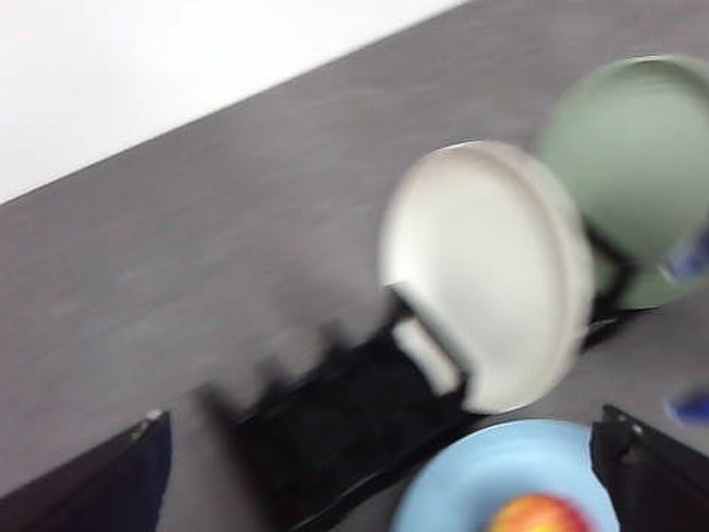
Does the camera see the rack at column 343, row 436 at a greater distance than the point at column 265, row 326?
no
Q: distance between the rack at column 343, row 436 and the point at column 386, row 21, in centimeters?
60.4 centimeters
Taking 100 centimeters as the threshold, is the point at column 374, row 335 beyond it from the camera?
no
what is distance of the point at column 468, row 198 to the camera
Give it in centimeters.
52.8 centimeters
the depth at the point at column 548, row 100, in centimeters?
79.8 centimeters
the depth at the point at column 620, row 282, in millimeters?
529 millimeters
